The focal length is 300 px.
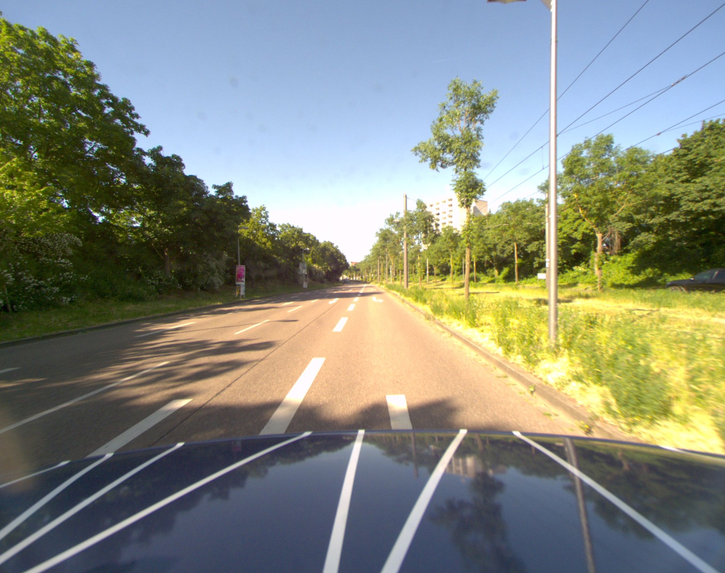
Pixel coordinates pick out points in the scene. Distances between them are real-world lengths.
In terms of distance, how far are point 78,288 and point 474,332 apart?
17.9m

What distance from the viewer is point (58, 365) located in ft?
21.9

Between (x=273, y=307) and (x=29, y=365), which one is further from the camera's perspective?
(x=273, y=307)

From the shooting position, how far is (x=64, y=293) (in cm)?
1388

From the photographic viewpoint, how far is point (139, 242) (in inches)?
993

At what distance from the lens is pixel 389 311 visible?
1417 centimetres

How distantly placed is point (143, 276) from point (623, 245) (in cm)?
4999

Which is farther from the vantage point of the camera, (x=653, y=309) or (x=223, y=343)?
(x=653, y=309)

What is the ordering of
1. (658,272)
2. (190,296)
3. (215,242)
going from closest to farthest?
(190,296), (215,242), (658,272)

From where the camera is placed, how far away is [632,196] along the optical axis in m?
16.4

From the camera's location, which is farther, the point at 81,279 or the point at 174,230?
the point at 174,230

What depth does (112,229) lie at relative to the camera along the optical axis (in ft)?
68.3

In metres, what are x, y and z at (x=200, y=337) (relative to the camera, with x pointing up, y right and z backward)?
(-1.56, -4.97, -9.24)

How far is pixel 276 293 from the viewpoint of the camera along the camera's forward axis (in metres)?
33.5

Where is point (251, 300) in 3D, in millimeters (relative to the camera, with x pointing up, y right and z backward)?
(-1213, -9334, -25414)

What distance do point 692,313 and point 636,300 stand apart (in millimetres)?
2381

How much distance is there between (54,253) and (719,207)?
1493 inches

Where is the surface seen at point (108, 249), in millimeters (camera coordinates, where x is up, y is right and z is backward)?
(2675, -18506, -21772)

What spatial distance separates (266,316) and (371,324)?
5779mm

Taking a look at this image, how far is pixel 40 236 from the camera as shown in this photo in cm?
1227

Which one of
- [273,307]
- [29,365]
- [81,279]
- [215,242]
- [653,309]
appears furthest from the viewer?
[215,242]

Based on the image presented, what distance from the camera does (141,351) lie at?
7735mm

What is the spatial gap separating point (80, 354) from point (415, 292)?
14.9 metres
